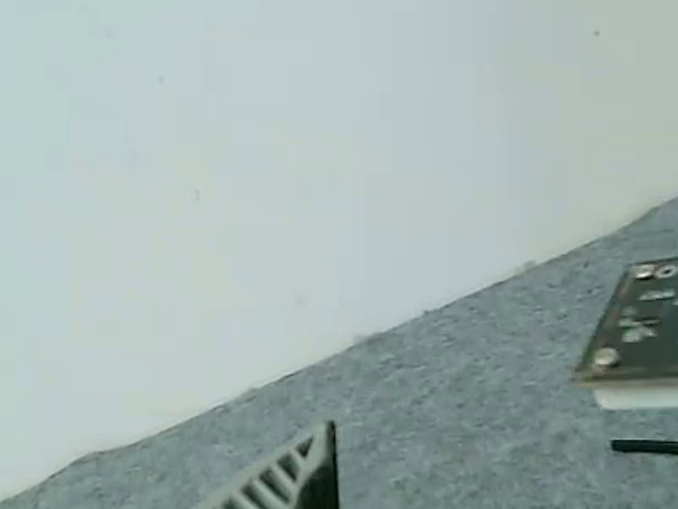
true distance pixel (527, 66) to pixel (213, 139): 7.5 inches
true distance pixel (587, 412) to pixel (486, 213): 7.0 inches
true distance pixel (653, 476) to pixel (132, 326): 11.9 inches
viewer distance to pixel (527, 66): 18.1 inches
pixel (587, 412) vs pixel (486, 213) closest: Pixel (587, 412)
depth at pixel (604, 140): 19.0 inches
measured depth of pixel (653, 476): 11.1 inches
